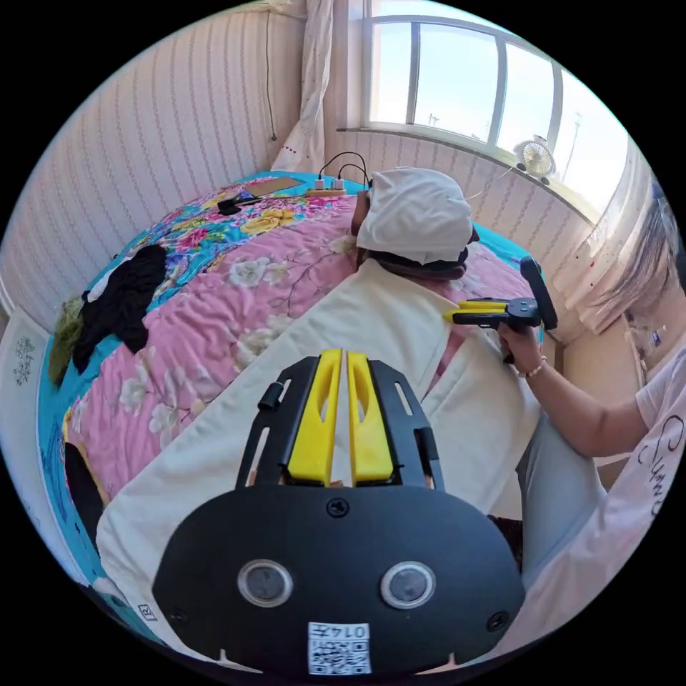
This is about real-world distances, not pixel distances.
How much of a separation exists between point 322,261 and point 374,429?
537 millimetres

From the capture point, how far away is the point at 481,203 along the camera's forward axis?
0.997 m

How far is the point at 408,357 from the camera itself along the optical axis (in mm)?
369

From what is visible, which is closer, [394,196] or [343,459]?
[343,459]

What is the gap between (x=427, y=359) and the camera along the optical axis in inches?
14.43

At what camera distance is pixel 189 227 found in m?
0.742

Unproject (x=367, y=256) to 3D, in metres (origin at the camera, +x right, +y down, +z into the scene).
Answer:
(0.064, -0.254, 0.510)

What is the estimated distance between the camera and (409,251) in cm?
43.2

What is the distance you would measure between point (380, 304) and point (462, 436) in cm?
31.8

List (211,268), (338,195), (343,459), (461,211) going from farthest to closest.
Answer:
1. (338,195)
2. (211,268)
3. (461,211)
4. (343,459)

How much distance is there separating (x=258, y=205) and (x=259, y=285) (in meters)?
0.684

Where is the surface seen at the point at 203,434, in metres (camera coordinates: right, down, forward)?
(-0.259, 0.153, 0.298)

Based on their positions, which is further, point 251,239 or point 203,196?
point 203,196

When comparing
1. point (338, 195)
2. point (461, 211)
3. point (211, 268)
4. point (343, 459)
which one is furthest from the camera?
point (338, 195)

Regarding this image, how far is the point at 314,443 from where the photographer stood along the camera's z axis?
0.069 metres

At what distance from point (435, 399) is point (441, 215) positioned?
0.419 metres

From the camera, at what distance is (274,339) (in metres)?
0.413

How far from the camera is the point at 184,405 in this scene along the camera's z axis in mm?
333

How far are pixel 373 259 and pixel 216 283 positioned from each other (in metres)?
0.439

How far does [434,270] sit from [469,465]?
452mm

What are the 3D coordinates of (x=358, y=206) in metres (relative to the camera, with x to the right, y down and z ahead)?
(0.041, -0.416, 0.492)

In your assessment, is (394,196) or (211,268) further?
(211,268)

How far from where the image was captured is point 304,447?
0.068 m
